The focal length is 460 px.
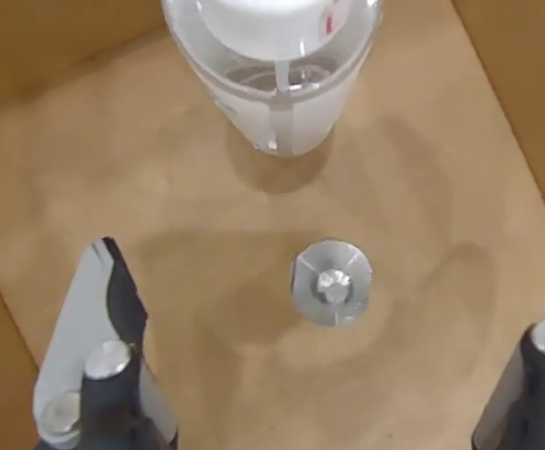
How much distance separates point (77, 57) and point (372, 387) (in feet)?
0.541

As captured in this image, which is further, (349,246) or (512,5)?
(349,246)

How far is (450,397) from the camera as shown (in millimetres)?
174

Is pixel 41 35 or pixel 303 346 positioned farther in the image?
pixel 303 346

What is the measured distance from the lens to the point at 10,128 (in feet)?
0.601

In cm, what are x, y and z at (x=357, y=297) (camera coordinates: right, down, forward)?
(3.1, 2.8, 17.5)

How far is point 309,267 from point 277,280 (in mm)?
13

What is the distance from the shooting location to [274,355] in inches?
7.00

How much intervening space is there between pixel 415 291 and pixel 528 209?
0.188 ft

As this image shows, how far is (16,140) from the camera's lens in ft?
0.601

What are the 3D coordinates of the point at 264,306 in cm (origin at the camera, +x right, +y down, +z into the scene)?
(-0.4, 3.1, 17.8)

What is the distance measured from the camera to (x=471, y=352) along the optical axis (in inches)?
6.82

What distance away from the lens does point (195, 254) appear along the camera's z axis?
0.179 m

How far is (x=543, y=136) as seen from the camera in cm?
15.4

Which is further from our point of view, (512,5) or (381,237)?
(381,237)

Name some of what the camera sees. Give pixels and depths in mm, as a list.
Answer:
- spray bottle [272,20]: 66 mm
- small metal stud [331,297]: 176 mm

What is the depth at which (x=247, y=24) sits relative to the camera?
0.224 ft

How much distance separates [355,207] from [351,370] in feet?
0.208
